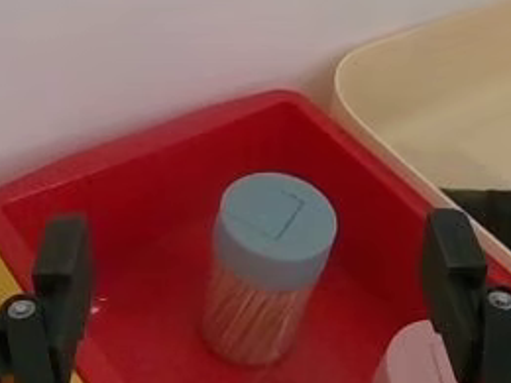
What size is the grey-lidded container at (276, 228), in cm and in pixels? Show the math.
Actual span ~ 9.1 cm
Opposite edges: (237, 361), (290, 176)
Apparent span = sqrt((290 - 237)**2 + (361 - 176)**2) = 192 px
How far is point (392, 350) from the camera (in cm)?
28.8
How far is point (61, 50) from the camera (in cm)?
32.2
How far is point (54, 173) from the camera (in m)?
0.348
